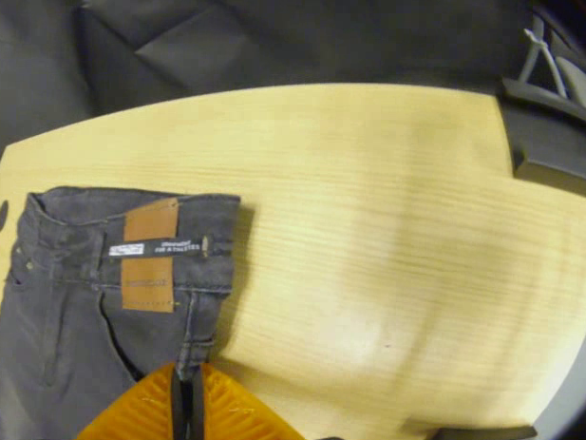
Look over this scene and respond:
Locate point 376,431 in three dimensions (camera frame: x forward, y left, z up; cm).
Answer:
(12.3, -5.9, -12.2)

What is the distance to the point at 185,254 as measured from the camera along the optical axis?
0.504ft

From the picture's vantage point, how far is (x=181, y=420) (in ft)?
0.26

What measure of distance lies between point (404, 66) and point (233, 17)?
444 millimetres

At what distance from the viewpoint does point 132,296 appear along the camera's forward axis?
161 millimetres

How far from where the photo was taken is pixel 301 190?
177mm

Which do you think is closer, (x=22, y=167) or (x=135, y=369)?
(x=135, y=369)

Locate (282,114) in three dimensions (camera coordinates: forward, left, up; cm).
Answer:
(19.8, 0.3, 8.1)

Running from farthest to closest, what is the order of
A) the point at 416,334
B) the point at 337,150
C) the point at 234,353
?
the point at 337,150 > the point at 234,353 > the point at 416,334

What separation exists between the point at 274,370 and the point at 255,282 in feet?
0.19

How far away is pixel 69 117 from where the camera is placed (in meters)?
0.46

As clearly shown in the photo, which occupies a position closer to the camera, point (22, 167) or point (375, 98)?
point (375, 98)

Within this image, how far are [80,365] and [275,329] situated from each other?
0.15 metres

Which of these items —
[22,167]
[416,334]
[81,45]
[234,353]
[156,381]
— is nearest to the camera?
[156,381]

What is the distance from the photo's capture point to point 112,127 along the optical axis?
0.824ft

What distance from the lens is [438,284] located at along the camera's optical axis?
0.467 ft

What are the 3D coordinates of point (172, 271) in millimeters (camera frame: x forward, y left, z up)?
(153, 65, -32)

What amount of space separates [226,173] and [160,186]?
0.06m

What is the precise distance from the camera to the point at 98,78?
0.50 metres

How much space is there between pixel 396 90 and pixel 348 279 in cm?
14.0

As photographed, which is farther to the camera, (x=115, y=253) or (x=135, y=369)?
(x=115, y=253)

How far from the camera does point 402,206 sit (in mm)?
159

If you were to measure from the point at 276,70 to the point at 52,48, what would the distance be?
533mm
